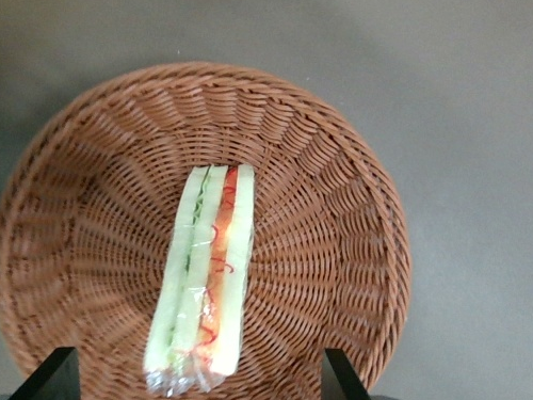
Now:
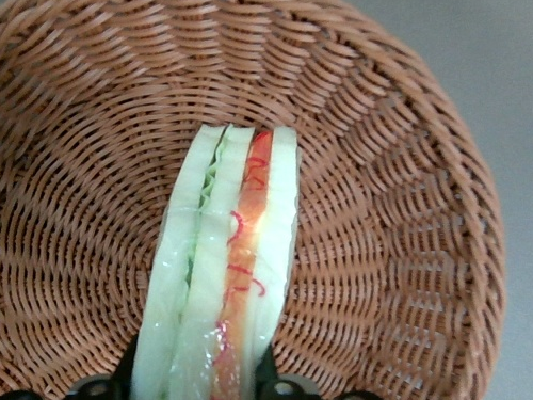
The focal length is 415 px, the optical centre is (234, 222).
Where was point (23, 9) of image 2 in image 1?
[82, 107]
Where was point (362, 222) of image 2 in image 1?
[318, 215]
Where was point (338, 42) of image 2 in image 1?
[281, 103]
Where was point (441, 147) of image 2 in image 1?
[355, 164]
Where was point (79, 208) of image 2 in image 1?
[124, 225]
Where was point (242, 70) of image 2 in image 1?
[224, 121]
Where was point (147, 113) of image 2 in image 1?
[163, 157]
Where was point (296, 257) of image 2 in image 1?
[273, 244]
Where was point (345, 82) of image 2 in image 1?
[291, 125]
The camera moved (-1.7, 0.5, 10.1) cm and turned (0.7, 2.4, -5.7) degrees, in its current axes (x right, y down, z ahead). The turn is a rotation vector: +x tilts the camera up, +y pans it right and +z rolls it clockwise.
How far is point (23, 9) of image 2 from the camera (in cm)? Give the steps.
In image 1: (82, 107)
Lens distortion: small
Without the rotation = (82, 107) rotated by (-0.7, -2.4, 5.7) degrees = (75, 95)
Parallax in y = 95 - 9 = 86 px
Pixels from centre = 95 - 222 = -127 px
Depth = (focal length * move down - pixels from centre * move ahead) / parallax = (415 * 0.5 - (-127) * 10.1) / 86 = (207.5 - (-1282.7)) / 86 = 1490.2 / 86 = 17.3 cm
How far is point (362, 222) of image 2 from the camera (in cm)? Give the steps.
In image 1: (318, 215)
Lens distortion: small
Without the rotation = (318, 215) rotated by (-0.7, -2.4, 5.7) degrees = (300, 228)
Parallax in x = 300 - 362 = -62 px
Pixels from centre = 300 - 234 = 66 px
Depth = (focal length * move right - pixels from centre * move ahead) / parallax = (415 * (-1.7) - 66 * 10.1) / (-62) = (-705.5 - 666.6) / (-62) = -1372.1 / (-62) = 22.1 cm
